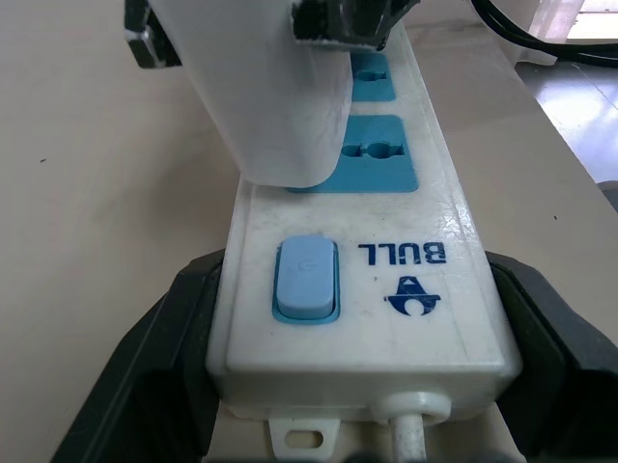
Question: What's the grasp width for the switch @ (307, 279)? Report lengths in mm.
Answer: 12 mm

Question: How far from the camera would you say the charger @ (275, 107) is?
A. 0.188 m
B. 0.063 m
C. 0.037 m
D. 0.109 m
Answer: B

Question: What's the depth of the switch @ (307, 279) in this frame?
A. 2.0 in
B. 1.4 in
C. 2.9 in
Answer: C

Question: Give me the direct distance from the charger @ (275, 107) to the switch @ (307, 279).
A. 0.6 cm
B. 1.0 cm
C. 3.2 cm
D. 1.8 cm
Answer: C

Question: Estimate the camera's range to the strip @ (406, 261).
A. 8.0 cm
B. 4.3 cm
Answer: A

